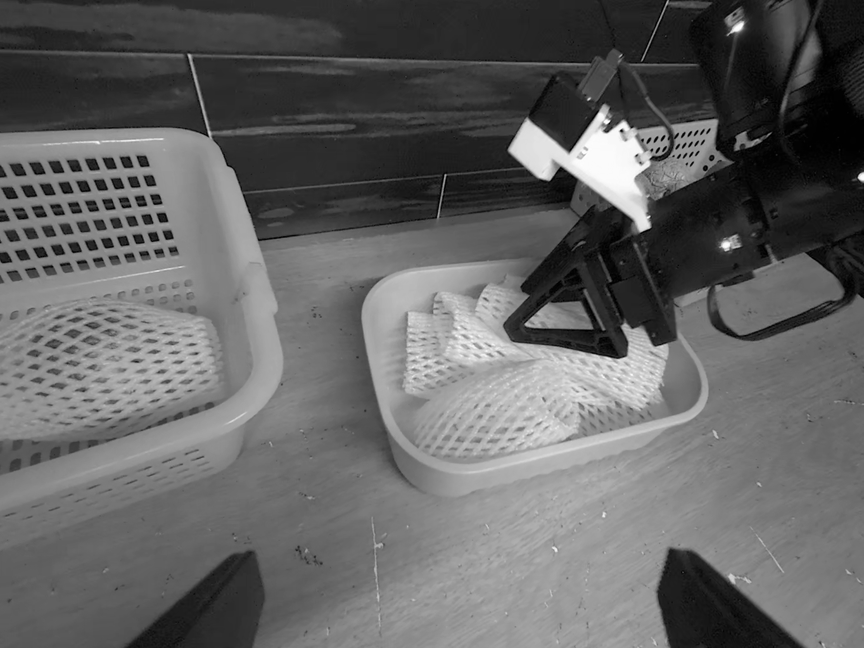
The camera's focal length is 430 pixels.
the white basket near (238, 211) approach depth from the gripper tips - 22 centimeters.
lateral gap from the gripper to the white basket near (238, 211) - Left 14 centimeters.
